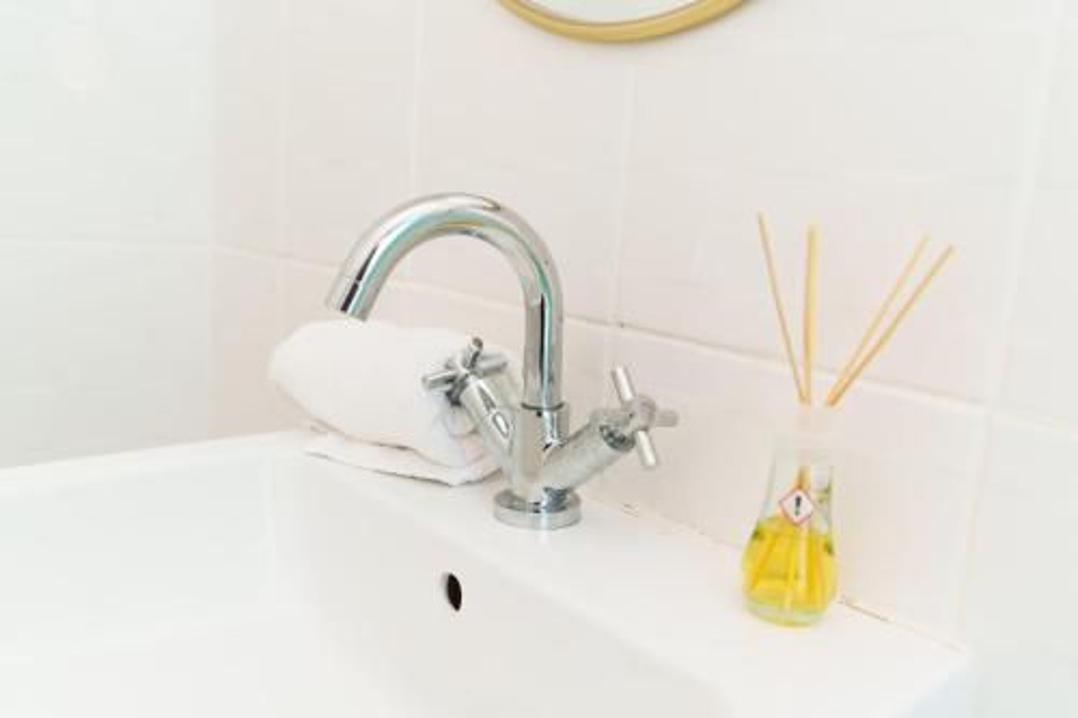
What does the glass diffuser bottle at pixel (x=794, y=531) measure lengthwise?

About 11 cm

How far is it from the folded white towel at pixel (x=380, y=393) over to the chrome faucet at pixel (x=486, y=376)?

About 7 cm

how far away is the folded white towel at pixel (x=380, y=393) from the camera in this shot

About 88 cm

